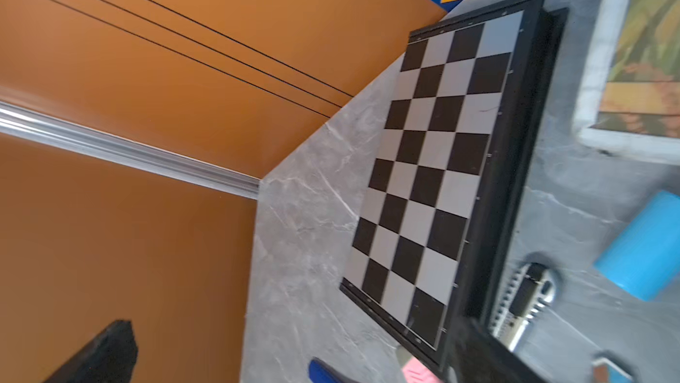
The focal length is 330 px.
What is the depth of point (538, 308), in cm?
25.1
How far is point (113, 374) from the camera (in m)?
0.083
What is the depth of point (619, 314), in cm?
21.2
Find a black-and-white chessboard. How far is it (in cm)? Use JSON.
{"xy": [457, 135], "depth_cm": 32.3}
